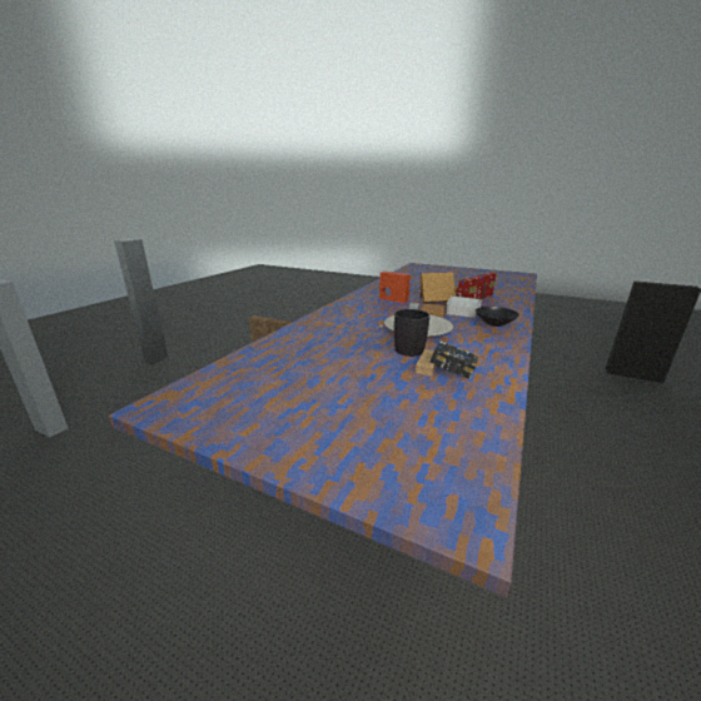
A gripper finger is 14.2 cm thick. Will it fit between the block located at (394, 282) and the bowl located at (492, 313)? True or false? True.
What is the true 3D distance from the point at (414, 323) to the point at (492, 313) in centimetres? 46.2
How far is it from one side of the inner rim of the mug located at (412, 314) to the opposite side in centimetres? 8.7
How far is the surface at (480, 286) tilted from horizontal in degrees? 90
